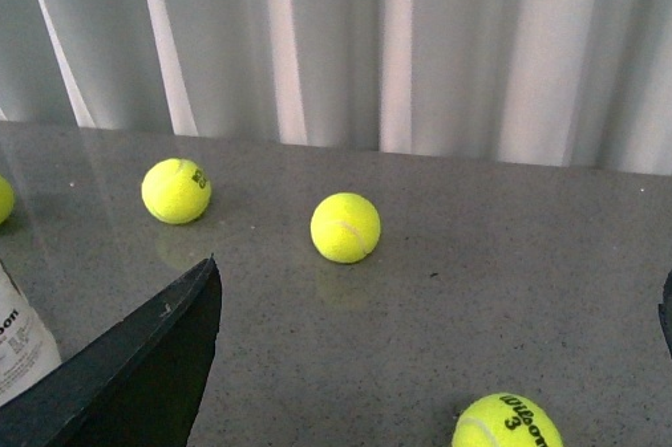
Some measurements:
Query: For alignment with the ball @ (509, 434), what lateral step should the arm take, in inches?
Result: right 2.4
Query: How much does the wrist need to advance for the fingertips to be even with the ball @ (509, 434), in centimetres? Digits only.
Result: 10.5
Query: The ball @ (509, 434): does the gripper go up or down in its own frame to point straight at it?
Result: down
